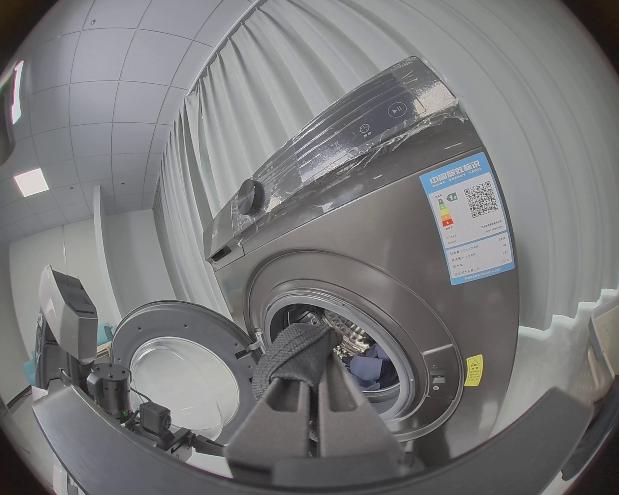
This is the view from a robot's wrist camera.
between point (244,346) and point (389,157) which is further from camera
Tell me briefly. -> Comparing point (244,346) with point (389,157), the object at greater depth is point (244,346).
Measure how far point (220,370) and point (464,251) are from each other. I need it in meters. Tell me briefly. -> As the crow flies, point (220,370) to point (464,251) is 0.514m.
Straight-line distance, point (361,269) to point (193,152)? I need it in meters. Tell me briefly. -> From point (361,269) to point (193,152) it is 1.914m.
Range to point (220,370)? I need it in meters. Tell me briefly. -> The distance from the camera to point (220,370) is 0.343m.
